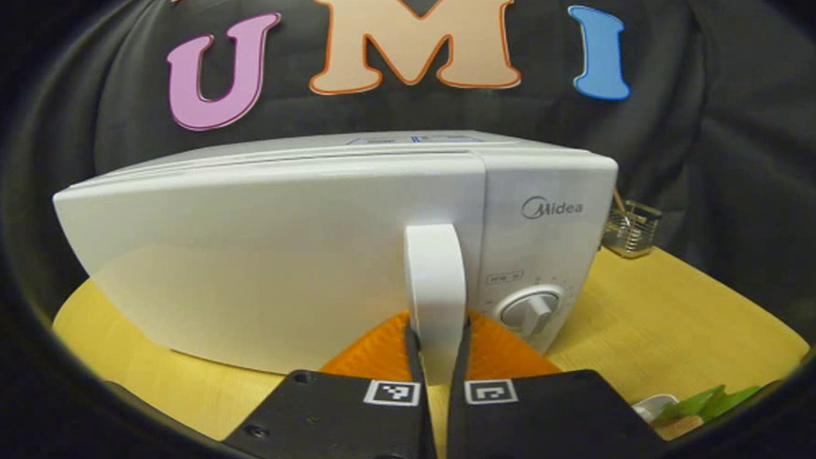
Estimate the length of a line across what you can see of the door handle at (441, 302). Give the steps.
Physical span: about 2.2 cm
Edges: (410, 306), (466, 300)
Span in the image = sqrt((466 - 410)^2 + (306 - 300)^2) = 56 px
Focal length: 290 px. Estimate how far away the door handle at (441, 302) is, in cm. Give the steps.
Distance from the camera = focal length * physical span / span in the image = 290 * 2.2 / 56 = 11.4 cm
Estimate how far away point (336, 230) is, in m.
0.12
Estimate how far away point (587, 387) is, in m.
0.06
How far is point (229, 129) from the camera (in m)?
0.43
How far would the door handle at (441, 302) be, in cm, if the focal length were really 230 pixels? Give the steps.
Distance from the camera = focal length * physical span / span in the image = 230 * 2.2 / 56 = 9.0 cm
